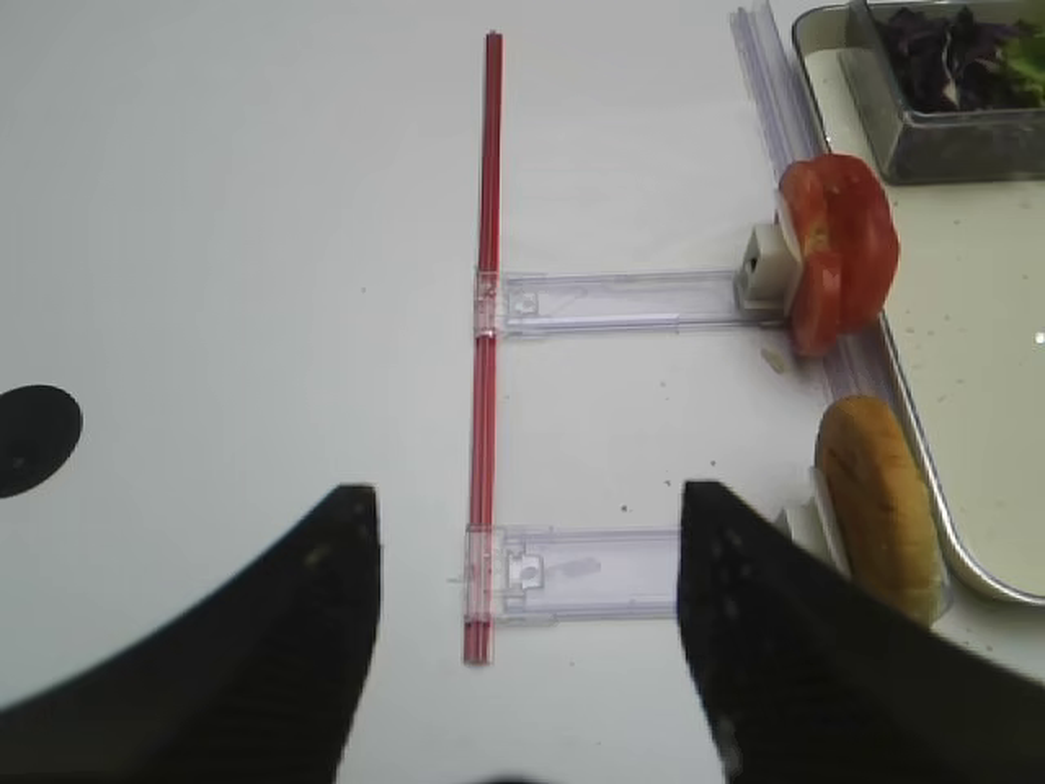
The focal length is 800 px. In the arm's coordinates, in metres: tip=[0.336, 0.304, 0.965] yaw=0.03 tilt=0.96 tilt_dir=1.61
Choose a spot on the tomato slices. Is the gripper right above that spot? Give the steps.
Tomato slices: pixel (838, 255)
Spot straight below the gripper: (535, 744)
Gap right in the image ~ 0.133 m
Gap up in the image ~ 0.179 m
Image right, in the arm's axes = (cos(yaw), sin(yaw)) = (cos(0.03), sin(0.03)) = (1.000, 0.030)
Image up, in the arm's axes = (-sin(yaw), cos(yaw)) = (-0.030, 1.000)
Move = gap right * image right + gap up * image up = 0.133 * (1.000, 0.030) + 0.179 * (-0.030, 1.000) = (0.128, 0.183) m
Target = tip + move = (0.336, 0.304) + (0.128, 0.183) = (0.464, 0.487) m
Distance to move = sqrt(0.128**2 + 0.183**2) = 0.223 m
Lined up (within 0.02 m)? 0.223 >= 0.02, so no
